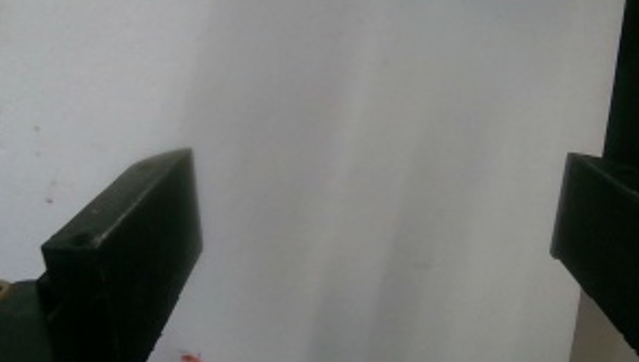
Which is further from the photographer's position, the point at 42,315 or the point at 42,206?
the point at 42,206

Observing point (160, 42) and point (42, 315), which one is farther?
point (160, 42)

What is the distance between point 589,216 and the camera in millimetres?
89

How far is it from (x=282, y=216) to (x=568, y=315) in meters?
0.117

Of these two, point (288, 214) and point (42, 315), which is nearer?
point (42, 315)

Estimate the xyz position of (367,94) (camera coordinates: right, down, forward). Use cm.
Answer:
(1.9, -3.5, 19.0)

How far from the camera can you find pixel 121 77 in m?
0.202

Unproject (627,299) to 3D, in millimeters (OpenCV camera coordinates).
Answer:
(53, 20, 80)

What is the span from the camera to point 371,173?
0.190 metres

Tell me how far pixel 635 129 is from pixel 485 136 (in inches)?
6.19

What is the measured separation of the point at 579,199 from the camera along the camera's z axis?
9.2cm

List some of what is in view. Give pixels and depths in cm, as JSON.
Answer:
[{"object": "bare white sheet", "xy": [380, 171], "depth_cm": 19.0}]

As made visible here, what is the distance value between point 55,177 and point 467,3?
0.616 ft

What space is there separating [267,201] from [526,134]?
0.350ft

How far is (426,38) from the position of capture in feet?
0.617

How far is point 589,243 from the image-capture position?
0.090 metres

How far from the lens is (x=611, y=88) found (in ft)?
0.592

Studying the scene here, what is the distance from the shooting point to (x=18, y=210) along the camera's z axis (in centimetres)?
20.7
